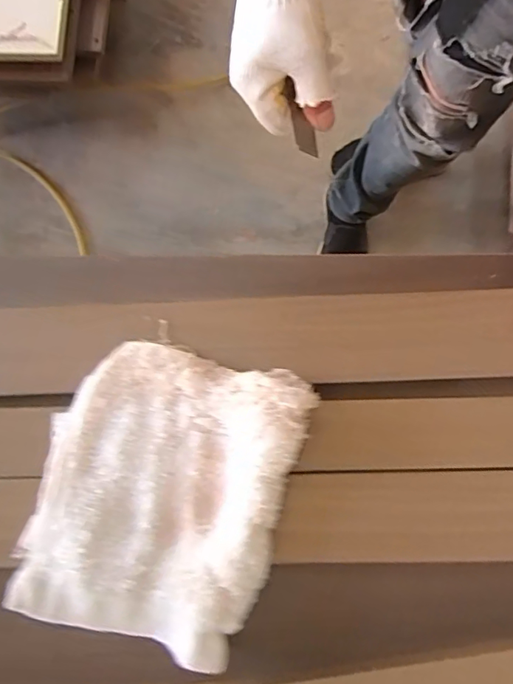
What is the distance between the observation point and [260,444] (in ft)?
1.001

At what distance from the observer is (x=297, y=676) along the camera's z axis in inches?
12.89

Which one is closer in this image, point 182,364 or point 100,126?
point 182,364

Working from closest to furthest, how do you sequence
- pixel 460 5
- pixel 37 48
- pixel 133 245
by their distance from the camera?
pixel 460 5 < pixel 37 48 < pixel 133 245

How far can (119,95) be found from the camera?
3.577 feet

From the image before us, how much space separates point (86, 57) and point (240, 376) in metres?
0.807

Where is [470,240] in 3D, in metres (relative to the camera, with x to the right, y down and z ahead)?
(0.451, -0.215, 1.033)

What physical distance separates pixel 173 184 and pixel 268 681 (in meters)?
0.962

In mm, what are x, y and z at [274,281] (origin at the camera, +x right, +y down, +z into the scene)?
(14, -48, 390)

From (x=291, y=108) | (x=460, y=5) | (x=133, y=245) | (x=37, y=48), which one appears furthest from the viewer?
(x=133, y=245)

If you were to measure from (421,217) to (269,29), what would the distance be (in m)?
0.806

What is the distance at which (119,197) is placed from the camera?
42.52 inches

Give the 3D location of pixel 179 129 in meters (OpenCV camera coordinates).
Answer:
(-0.171, -0.476, 1.104)

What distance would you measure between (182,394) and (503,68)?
0.499m

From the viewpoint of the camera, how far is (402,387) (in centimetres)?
35.1

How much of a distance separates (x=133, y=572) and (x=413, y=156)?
65.4 cm

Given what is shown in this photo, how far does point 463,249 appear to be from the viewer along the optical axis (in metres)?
1.041

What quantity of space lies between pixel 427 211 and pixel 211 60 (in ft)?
2.089

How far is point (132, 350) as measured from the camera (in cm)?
34.4

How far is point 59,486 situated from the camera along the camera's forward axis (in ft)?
1.063

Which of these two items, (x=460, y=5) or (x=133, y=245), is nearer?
(x=460, y=5)

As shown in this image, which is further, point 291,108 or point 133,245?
point 133,245

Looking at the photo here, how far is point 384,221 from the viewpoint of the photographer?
1093 millimetres
